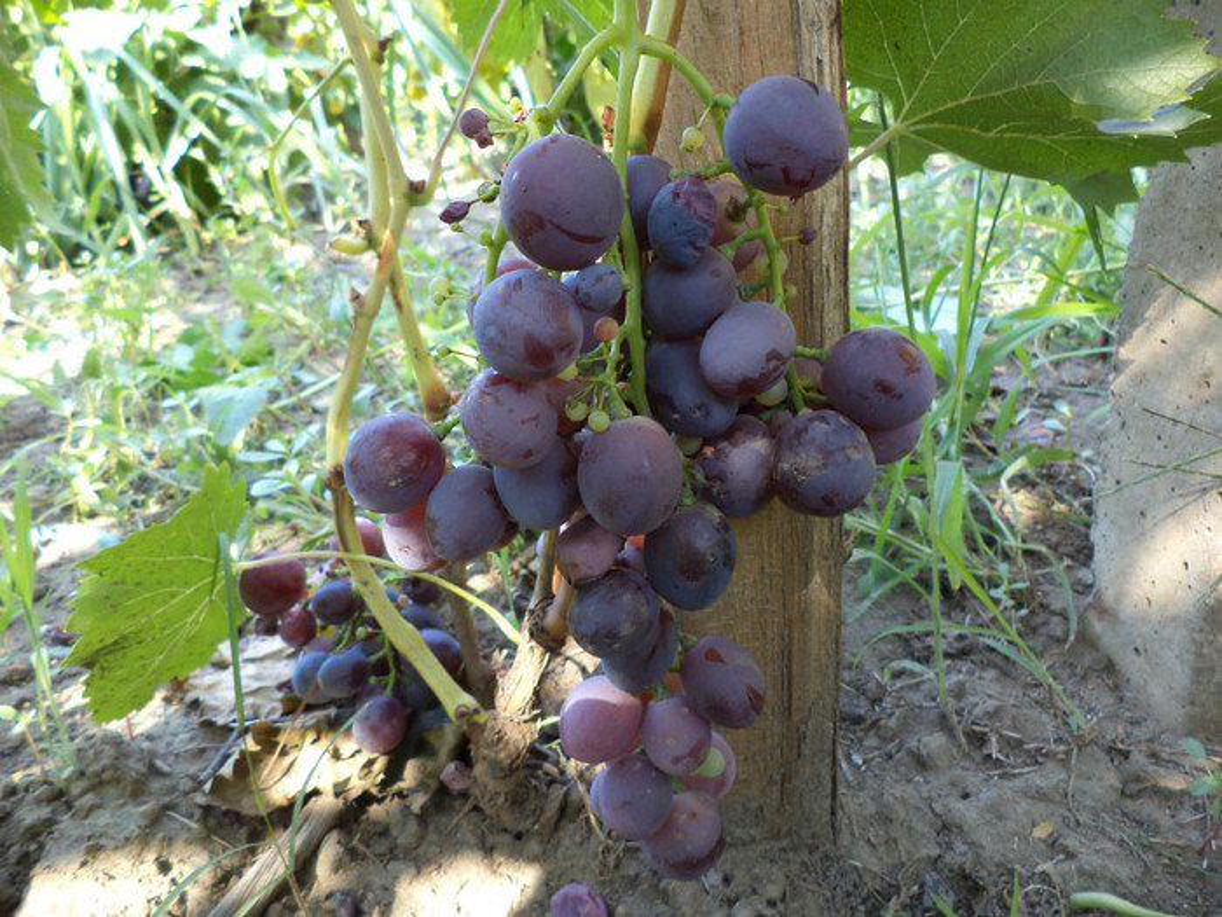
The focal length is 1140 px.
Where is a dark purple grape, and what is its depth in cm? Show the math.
Pixel: (562, 201)
Endpoints: (550, 135), (575, 269)
Size in pixels = √((575 − 550)² + (269 − 135)²) = 136 px
Physical size ≈ 2.2 cm
Depth = focal length × physical size / size in pixels = 1140 × 2.2 / 136 = 18.4 cm
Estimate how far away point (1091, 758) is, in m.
0.330
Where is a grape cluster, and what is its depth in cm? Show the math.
Pixel: (645, 441)
Endpoints: (596, 811), (756, 84)
Size in pixels = √((756 − 596)² + (811 − 84)²) = 744 px
Physical size ≈ 13.6 cm
Depth = focal length × physical size / size in pixels = 1140 × 13.6 / 744 = 20.8 cm
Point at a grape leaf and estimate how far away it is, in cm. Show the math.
Pixel: (156, 601)
Endpoints: (91, 711), (231, 475)
Size in pixels = √((231 − 91)² + (711 − 475)²) = 274 px
Physical size ≈ 6.8 cm
Depth = focal length × physical size / size in pixels = 1140 × 6.8 / 274 = 28.3 cm
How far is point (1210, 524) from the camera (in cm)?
32.8
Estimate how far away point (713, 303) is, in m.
0.204
